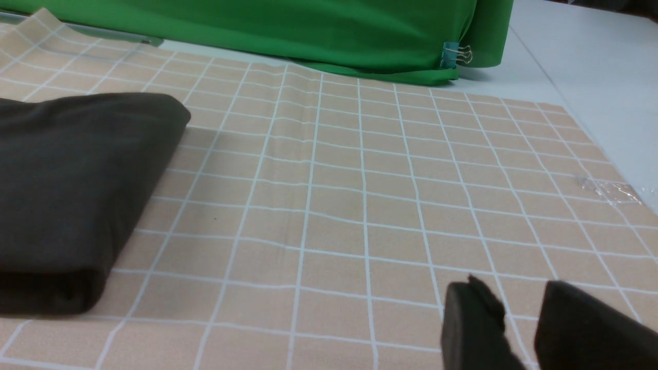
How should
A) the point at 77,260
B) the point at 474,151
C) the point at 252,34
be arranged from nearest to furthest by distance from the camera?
1. the point at 77,260
2. the point at 474,151
3. the point at 252,34

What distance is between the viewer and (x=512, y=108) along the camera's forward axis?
1.874 ft

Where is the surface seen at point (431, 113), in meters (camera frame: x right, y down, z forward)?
(0.117, -0.089, 0.532)

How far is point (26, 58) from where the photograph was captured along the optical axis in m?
0.505

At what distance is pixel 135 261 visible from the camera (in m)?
0.299

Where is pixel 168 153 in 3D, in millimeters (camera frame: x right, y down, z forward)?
(-127, -29, 370)

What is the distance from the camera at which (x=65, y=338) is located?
9.83 inches

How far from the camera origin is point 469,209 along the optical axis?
392 millimetres

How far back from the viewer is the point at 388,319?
28.7cm

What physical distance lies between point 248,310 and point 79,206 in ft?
0.385

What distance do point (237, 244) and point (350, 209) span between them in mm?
96

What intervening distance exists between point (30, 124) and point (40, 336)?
16.9cm

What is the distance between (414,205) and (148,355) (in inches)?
8.98

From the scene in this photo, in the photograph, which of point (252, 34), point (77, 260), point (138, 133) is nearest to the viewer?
point (77, 260)

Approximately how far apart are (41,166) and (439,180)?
0.308m

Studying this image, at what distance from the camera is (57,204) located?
0.898ft

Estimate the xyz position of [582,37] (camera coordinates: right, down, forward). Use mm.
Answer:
(474, -287, 873)

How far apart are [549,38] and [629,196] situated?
0.499 metres

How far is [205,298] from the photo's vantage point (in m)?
0.282

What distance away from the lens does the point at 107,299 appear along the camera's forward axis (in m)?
0.272

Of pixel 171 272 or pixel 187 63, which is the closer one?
pixel 171 272

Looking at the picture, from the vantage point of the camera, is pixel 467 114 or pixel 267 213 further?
pixel 467 114

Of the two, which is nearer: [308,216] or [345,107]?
[308,216]
